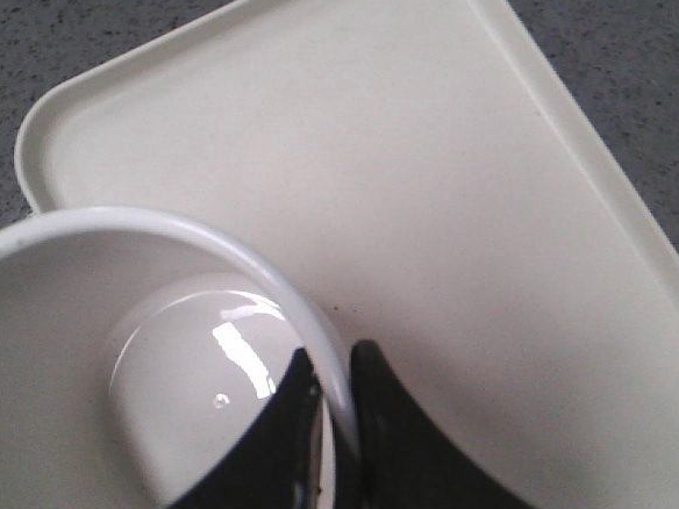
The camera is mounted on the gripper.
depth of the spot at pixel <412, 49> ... 10.2 inches
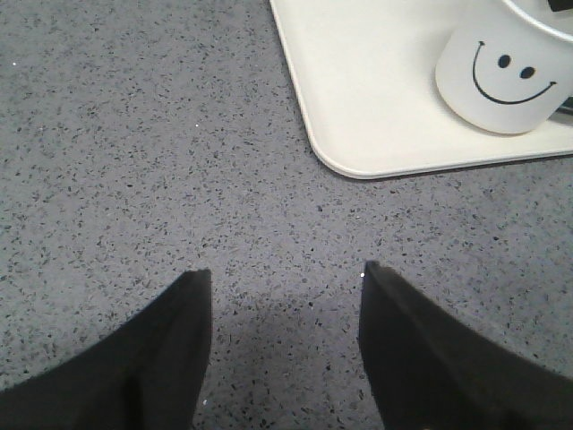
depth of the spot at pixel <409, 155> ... 11.7 inches
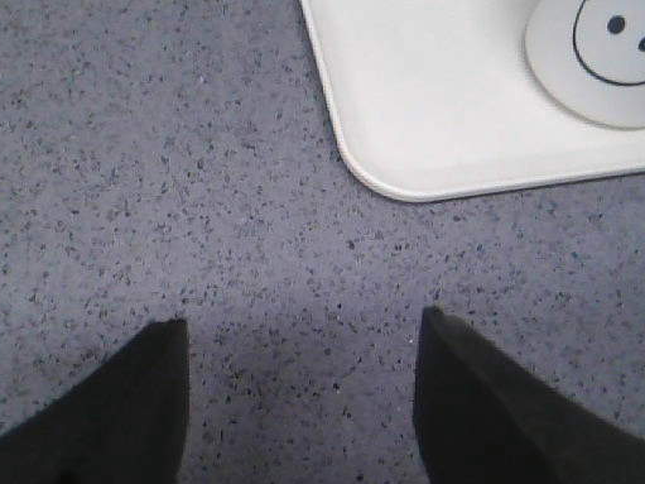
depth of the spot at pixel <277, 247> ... 10.2 inches
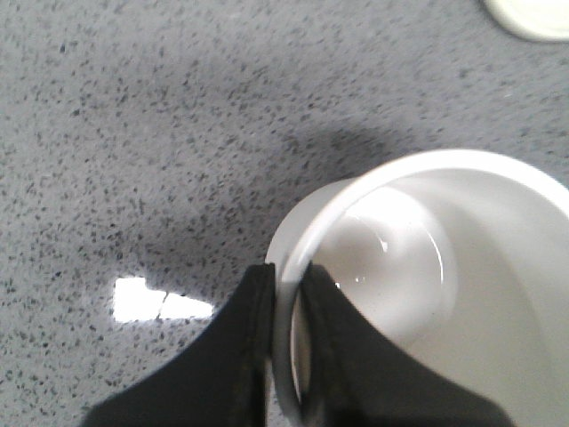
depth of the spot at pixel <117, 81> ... 7.6 inches
